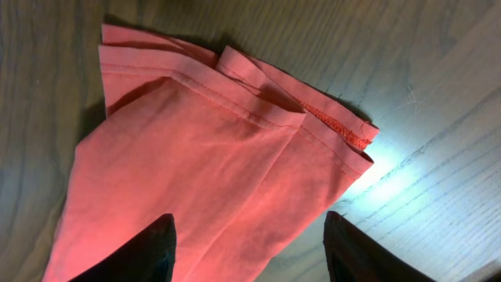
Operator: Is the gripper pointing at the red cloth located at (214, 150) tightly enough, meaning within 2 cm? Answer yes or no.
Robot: No
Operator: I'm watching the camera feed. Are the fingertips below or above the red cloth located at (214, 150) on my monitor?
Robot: Below
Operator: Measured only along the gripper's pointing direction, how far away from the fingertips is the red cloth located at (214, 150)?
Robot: 10.7 cm
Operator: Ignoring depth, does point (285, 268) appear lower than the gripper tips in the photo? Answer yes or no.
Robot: Yes
